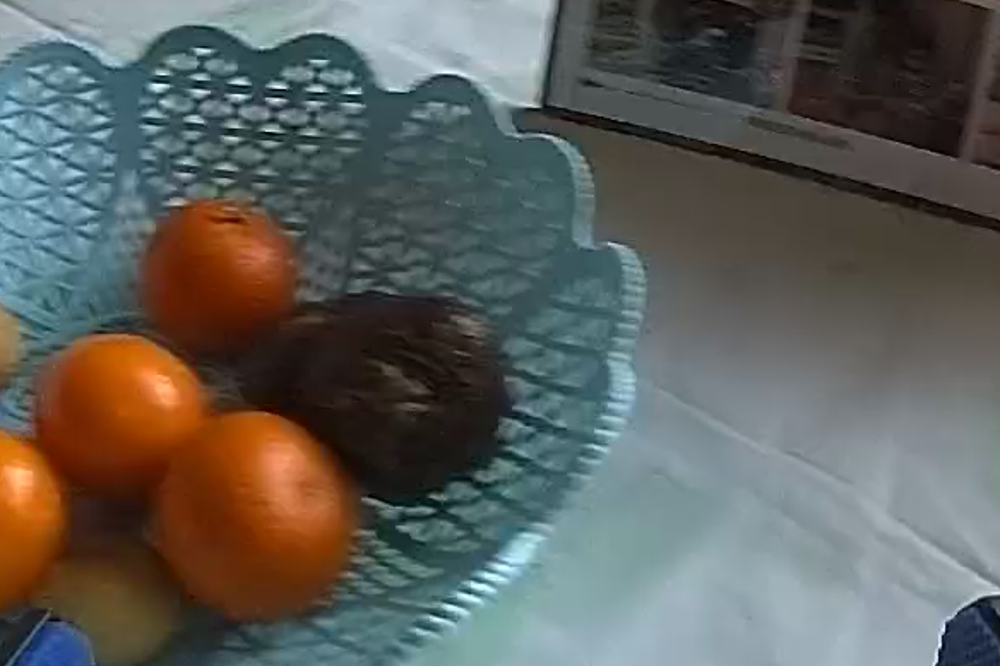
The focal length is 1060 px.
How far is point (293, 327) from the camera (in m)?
0.225
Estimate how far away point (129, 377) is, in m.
0.194
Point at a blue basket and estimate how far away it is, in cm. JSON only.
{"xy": [16, 184], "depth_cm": 26.6}
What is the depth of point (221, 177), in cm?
28.1
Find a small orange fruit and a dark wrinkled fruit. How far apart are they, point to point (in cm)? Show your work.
Small orange fruit: at (254, 500), depth ≈ 17.8 cm
Dark wrinkled fruit: at (398, 384), depth ≈ 19.2 cm
Gap in the image plane ≈ 3.1 cm
Depth gap = 19.2 − 17.8 = 1.4 cm
Distance = √(gap in the image plane² + depth gap²) = √(3.1² + 1.4²) = 3.4 cm
